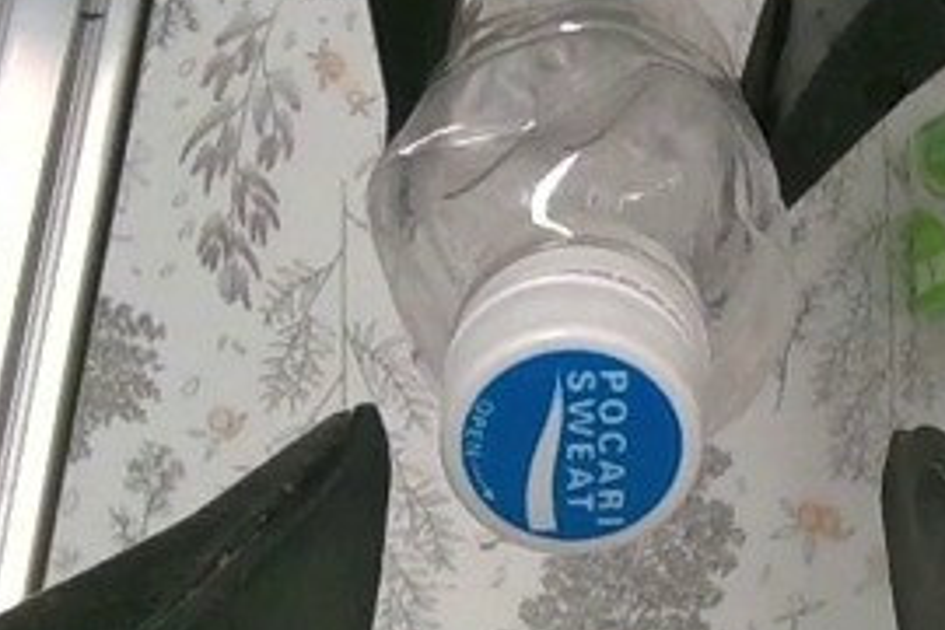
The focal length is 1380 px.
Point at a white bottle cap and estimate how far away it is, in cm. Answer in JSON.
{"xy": [579, 351], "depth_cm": 14.8}
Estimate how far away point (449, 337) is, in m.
0.16
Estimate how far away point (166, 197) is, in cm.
46.3
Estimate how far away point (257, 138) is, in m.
0.48
